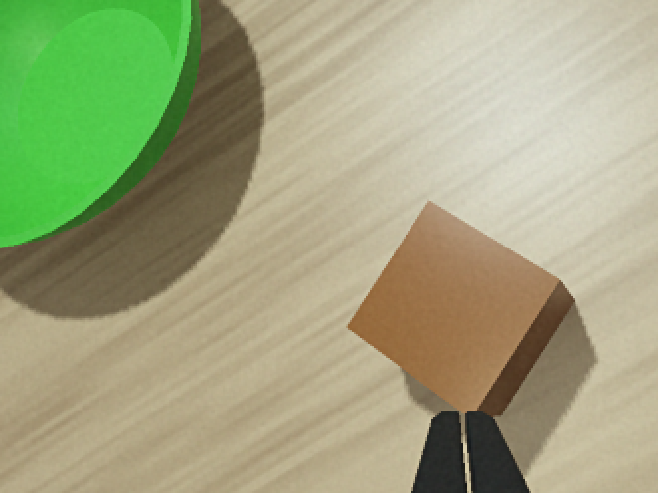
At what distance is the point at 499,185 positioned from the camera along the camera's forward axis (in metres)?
0.196

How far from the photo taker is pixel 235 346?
218 mm

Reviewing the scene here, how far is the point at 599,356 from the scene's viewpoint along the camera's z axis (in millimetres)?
178

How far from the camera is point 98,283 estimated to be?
24.1 centimetres

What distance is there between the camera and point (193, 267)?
0.229 m

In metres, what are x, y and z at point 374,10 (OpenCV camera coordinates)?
(0.014, -0.072, 0.222)

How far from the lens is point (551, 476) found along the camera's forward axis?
177 mm

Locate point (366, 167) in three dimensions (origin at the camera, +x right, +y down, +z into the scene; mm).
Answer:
(11, -23, 212)

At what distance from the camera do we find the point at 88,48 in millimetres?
258

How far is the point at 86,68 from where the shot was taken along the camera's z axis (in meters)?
0.257

